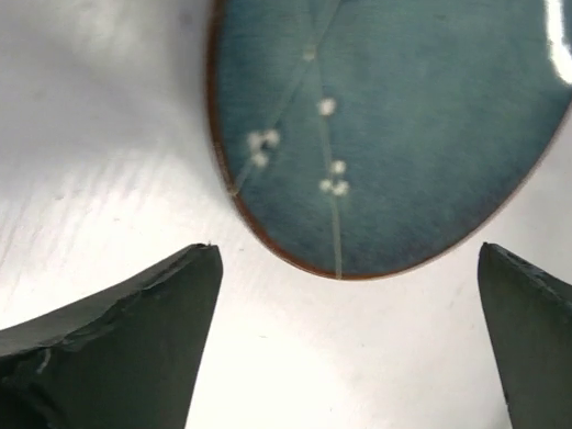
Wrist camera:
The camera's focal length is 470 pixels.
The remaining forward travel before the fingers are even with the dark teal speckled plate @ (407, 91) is 10.7cm.
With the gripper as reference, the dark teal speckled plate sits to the right.
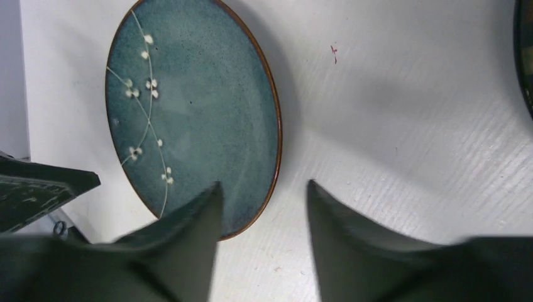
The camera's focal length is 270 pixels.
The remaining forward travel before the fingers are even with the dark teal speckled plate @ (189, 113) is 9.9cm.
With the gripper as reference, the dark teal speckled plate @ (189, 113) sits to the left.
